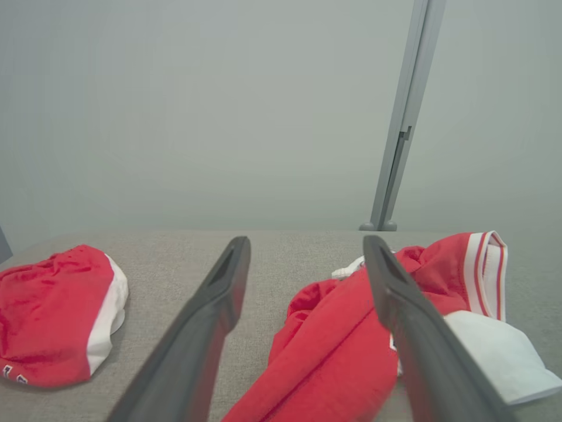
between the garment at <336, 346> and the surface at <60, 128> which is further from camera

The surface at <60, 128> is further away.

